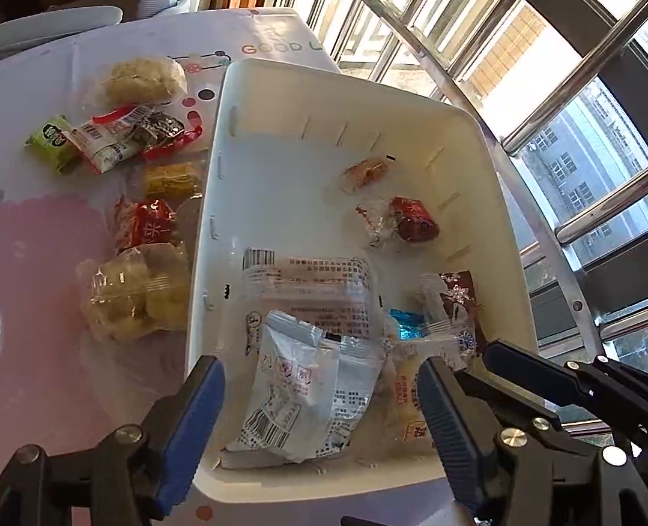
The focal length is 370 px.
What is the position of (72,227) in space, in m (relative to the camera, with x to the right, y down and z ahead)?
(-0.214, -0.032, 0.263)

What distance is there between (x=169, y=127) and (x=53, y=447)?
286 mm

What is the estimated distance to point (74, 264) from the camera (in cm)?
25.3

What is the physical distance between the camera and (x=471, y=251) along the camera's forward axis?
12.97 inches

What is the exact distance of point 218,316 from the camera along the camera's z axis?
256mm

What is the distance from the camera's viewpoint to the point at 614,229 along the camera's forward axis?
0.954ft

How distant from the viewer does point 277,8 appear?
46.7 centimetres

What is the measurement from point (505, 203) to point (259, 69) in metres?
0.239

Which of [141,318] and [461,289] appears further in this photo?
[461,289]

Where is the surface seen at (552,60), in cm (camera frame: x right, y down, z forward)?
(23.9, -21.2, 28.9)

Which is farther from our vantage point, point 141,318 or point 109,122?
point 109,122

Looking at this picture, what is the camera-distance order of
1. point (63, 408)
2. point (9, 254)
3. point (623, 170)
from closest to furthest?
point (63, 408)
point (9, 254)
point (623, 170)

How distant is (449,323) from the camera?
26.9cm

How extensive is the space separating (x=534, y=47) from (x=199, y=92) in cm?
36.8

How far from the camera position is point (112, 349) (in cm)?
24.0

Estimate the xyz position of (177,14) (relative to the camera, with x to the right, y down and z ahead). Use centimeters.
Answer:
(-20.3, -35.0, 40.3)

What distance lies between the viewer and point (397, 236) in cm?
33.8

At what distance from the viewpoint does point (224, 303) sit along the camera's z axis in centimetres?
26.4

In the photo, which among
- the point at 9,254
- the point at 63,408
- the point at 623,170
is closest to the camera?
the point at 63,408

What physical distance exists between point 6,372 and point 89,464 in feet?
0.788

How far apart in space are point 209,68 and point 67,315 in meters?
0.310

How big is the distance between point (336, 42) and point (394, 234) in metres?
0.446

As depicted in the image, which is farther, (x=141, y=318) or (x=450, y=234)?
(x=450, y=234)
